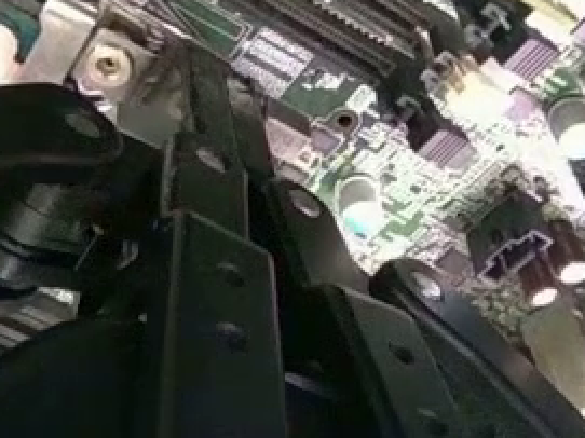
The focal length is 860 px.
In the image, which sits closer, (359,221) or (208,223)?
(208,223)

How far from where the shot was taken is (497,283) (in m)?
0.18

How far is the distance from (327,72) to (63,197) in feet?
0.23

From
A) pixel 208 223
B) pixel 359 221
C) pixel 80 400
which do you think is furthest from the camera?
pixel 359 221

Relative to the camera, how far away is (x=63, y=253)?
10.7 centimetres

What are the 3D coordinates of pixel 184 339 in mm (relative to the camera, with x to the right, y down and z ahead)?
(-10, 11, 79)

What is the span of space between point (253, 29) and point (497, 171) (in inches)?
2.27

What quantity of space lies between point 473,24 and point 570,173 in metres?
0.05

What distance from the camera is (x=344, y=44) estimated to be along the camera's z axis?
5.93 inches

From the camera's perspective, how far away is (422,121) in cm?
14.8

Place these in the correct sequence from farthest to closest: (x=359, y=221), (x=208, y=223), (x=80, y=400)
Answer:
(x=359, y=221), (x=208, y=223), (x=80, y=400)

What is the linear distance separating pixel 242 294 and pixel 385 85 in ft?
0.24

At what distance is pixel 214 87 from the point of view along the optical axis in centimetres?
14.3

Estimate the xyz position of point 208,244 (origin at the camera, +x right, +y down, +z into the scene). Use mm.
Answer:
(-9, 3, 95)

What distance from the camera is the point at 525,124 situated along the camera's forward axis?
0.554ft

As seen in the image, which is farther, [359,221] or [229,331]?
[359,221]

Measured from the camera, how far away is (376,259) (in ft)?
0.63

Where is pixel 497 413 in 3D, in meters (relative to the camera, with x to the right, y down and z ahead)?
(0.024, 0.023, 0.109)

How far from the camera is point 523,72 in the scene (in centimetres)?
13.9

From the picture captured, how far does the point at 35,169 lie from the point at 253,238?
0.04m

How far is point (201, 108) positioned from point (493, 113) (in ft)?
0.15

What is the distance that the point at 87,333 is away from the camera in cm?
8.3

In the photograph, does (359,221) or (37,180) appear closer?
(37,180)
